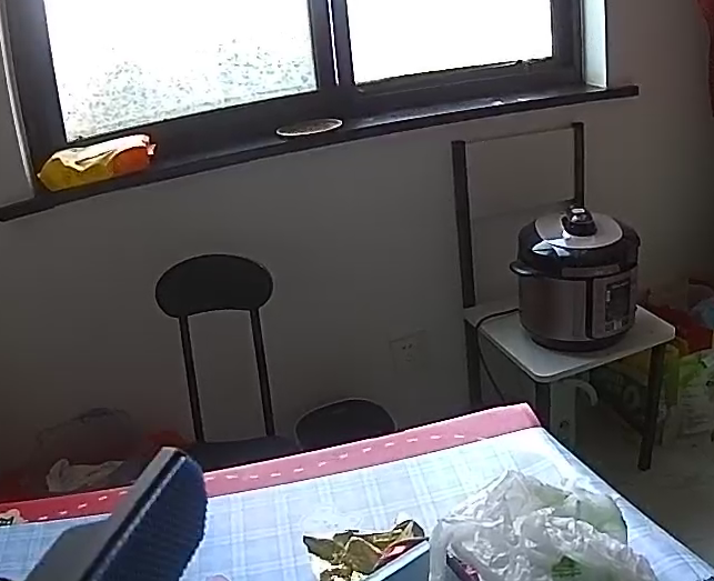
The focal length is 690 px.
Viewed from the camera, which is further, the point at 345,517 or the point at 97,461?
the point at 97,461

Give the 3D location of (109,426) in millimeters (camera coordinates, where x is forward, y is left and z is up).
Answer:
(1507, 586, -313)

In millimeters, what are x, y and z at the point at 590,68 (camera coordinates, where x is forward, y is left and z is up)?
(1700, -615, 603)

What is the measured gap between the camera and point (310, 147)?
1466mm

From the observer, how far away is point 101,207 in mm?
1386

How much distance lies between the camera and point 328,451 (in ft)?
2.655

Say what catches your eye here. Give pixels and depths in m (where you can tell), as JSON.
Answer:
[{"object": "gold wrapper", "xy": [360, 541], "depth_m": 0.633}, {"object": "black chair", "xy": [217, 286], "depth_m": 1.342}, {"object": "crumpled clear plastic bag", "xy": [546, 571]}, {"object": "rice cooker", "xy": [576, 277], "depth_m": 1.363}]

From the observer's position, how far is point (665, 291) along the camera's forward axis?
1936 millimetres

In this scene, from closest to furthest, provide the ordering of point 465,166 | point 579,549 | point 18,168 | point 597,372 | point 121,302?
point 579,549 < point 18,168 < point 121,302 < point 465,166 < point 597,372

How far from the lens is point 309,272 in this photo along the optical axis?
1594 millimetres

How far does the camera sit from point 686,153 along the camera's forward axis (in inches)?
70.13

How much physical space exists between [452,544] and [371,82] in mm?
1324

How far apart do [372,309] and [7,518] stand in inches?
42.42

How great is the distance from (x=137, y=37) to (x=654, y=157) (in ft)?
4.569

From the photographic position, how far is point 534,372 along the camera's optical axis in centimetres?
142.3

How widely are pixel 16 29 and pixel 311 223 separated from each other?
81.8 cm

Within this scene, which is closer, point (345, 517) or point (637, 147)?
point (345, 517)

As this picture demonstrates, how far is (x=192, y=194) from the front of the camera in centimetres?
144.1
